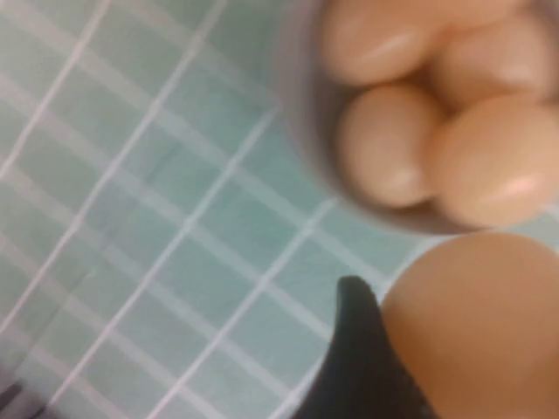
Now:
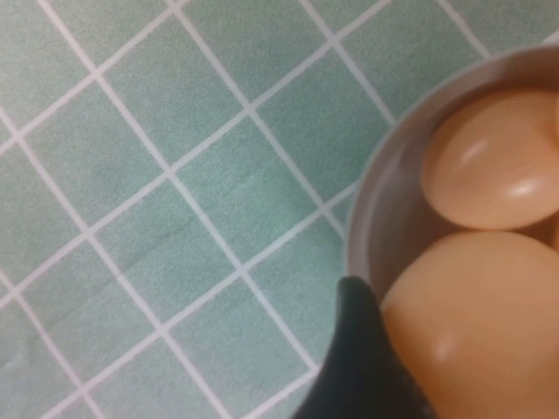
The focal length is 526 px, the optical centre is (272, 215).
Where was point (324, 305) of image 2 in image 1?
[299, 179]
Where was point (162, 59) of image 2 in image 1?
[129, 21]
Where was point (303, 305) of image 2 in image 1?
[283, 183]
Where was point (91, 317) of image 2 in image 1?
[132, 232]
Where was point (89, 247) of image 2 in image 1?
[116, 180]
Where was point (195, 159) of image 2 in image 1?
[174, 92]
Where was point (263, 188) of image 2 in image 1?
[230, 101]
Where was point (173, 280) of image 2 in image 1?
[183, 189]
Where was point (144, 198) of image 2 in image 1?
[145, 133]
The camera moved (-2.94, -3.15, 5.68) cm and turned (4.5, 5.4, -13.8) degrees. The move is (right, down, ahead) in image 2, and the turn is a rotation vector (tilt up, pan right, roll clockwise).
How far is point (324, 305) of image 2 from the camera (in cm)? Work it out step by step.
Same point in image 1: (299, 179)
Lens distortion: small
With the camera's turn undone = (299, 179) rotated by (-4.5, -5.4, 13.8) degrees = (253, 222)
Disparity in y = 222 - 305 = -83 px
Pixels from centre = 222 - 215 = 7 px
Depth = (focal length × move down - pixels from centre × move ahead) / disparity = (526 × (-3.15) - 7 × 5.68) / (-83) = (-1656.9 - 39.76) / (-83) = -1696.66 / (-83) = 20.4 cm
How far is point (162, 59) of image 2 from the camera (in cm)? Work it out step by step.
Same point in image 1: (129, 21)
Lens distortion: small
With the camera's turn undone = (129, 21) rotated by (-4.5, -5.4, 13.8) degrees = (126, 28)
Disparity in x = 126 - 162 = -36 px
Pixels from centre = 126 - 272 = -146 px
Depth = (focal length × move right - pixels from centre × move ahead) / disparity = (526 × (-2.94) - (-146) × 5.68) / (-36) = (-1546.44 - (-829.28)) / (-36) = -717.16 / (-36) = 19.9 cm
